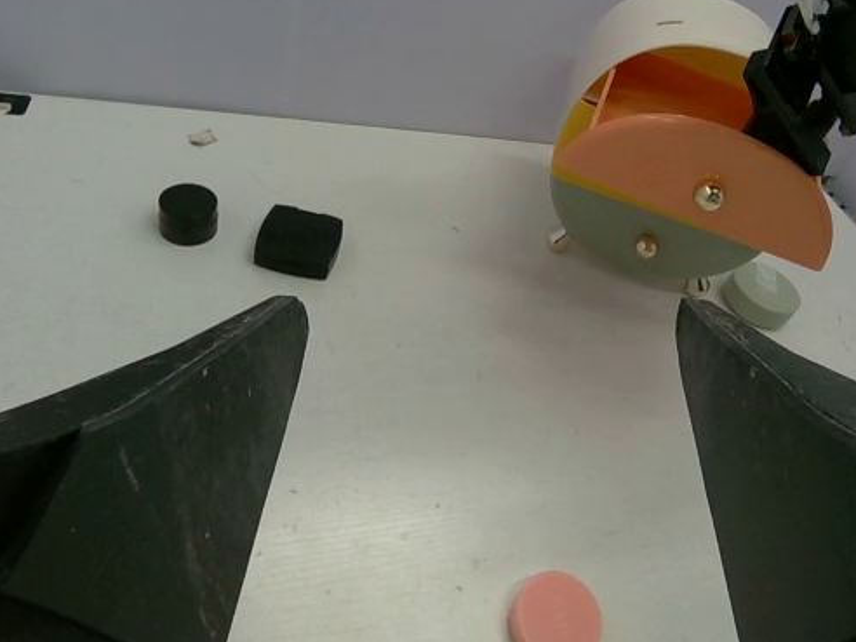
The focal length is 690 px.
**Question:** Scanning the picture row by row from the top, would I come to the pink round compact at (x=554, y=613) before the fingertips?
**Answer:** no

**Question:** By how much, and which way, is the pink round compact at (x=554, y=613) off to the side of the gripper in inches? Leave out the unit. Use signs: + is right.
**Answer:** 1.2

